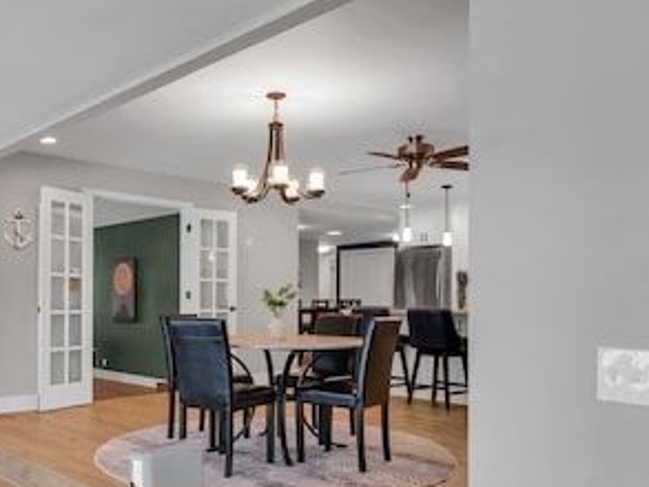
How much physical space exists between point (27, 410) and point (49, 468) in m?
2.08

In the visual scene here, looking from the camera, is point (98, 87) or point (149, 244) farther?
point (149, 244)

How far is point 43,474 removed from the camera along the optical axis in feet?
12.1

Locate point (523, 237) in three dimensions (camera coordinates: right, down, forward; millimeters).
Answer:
(491, -8, 1806)

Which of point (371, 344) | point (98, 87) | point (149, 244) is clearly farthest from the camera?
point (149, 244)

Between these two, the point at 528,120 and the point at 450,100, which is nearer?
the point at 528,120

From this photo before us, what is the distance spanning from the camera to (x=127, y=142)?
212 inches

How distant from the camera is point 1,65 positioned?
2.92 m

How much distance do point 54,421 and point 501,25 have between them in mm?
4686

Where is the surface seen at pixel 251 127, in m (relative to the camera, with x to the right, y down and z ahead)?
(-0.57, -0.85, 5.04)

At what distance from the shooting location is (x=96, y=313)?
9.44m

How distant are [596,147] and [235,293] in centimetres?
595

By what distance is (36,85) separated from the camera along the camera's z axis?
3.19m

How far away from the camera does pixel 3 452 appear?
4.12 metres

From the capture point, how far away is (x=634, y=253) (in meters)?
1.64

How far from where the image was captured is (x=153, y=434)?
4.71m

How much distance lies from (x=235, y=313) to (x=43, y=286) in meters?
2.29

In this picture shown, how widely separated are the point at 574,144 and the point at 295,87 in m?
2.64

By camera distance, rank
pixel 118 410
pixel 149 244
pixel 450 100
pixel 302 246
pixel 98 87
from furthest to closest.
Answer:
1. pixel 302 246
2. pixel 149 244
3. pixel 118 410
4. pixel 450 100
5. pixel 98 87

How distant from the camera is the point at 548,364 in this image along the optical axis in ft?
5.69

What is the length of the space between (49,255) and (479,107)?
483cm

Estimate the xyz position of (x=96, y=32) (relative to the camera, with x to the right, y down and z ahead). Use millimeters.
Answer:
(-905, -827, 2625)

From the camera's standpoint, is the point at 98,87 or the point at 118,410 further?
the point at 118,410
